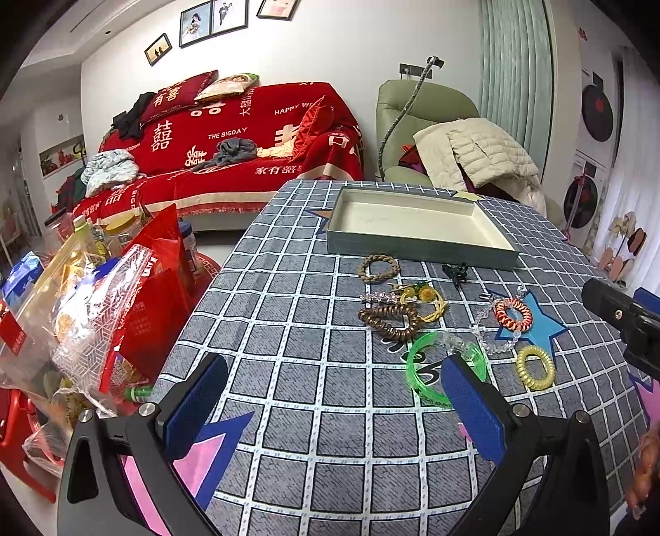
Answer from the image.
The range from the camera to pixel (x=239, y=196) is one hundred sixteen centimetres.
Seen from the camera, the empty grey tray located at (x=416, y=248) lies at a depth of thirty-three centimetres.
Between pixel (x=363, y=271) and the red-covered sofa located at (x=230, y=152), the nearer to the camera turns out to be pixel (x=363, y=271).
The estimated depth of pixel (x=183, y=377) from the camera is nineteen centimetres.
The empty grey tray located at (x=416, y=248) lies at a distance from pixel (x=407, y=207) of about twenty-one centimetres.
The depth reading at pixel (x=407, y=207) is fifty centimetres.
